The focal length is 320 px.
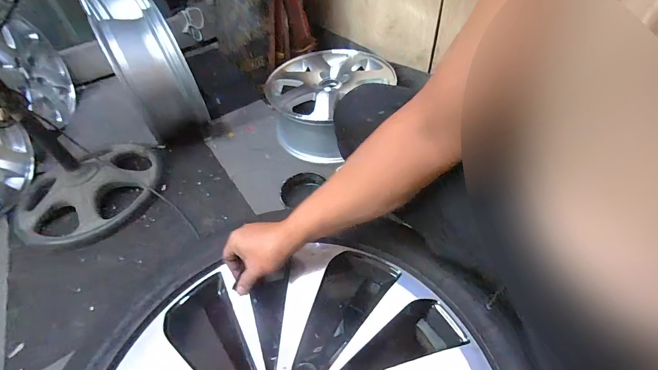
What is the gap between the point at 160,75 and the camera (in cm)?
102.4

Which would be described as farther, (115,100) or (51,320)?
(115,100)

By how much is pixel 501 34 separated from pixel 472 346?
1.228 feet

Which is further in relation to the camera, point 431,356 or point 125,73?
point 125,73

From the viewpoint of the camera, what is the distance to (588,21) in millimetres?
269

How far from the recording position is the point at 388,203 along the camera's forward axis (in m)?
0.400

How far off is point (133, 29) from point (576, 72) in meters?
1.097

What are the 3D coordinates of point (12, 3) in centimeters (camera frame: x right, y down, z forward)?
(-118.3, -67.9, 118.5)

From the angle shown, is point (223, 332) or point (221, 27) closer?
point (223, 332)

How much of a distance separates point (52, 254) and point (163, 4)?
1.261 meters

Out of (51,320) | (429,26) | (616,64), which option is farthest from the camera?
(429,26)

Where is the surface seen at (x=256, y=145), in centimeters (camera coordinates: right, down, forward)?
(-24.7, -13.3, 108.0)

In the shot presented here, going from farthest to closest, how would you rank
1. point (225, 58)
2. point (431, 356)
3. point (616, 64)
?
point (225, 58), point (431, 356), point (616, 64)

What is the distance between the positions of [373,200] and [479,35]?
206 millimetres

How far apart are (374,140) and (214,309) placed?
36.2cm

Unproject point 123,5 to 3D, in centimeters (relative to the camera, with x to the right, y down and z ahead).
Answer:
(-69.2, -60.6, 106.8)

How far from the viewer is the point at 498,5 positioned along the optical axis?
0.280 meters

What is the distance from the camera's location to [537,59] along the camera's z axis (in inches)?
11.79

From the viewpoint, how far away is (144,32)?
3.134ft

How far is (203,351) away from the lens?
0.464 meters

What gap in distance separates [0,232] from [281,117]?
2.895 ft

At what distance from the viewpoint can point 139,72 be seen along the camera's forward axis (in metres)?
0.990

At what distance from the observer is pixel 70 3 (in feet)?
4.366
